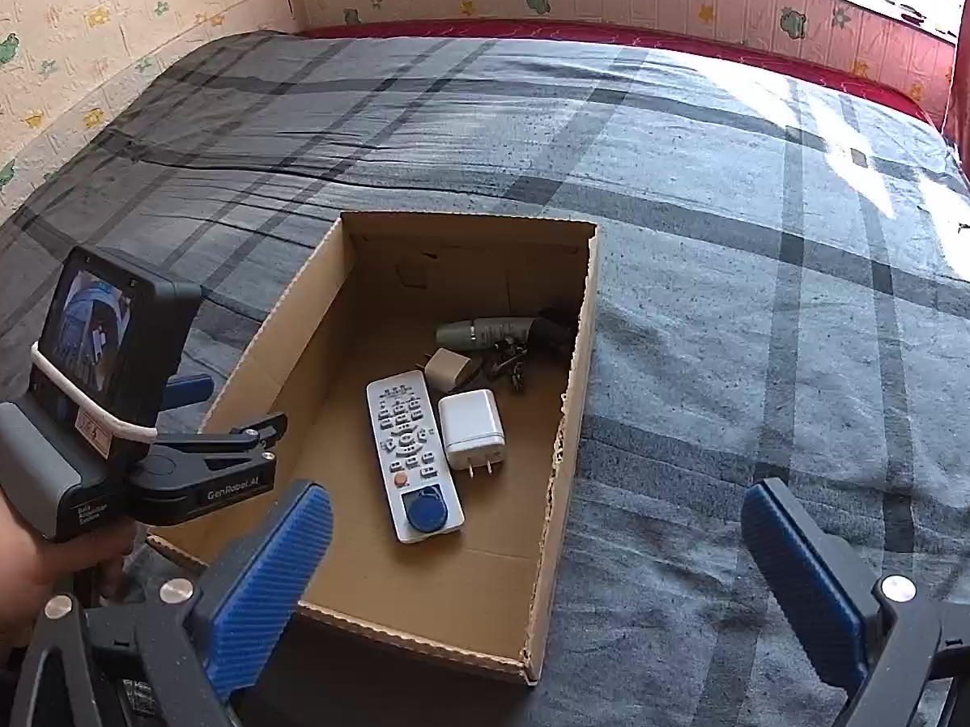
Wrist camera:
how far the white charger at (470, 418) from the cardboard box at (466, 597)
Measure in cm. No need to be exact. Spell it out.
Twelve centimetres
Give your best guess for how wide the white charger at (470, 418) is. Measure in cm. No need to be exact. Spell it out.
Four centimetres
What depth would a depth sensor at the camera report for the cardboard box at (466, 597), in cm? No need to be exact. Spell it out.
Twenty-nine centimetres
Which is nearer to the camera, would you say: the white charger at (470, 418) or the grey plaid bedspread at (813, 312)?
The white charger
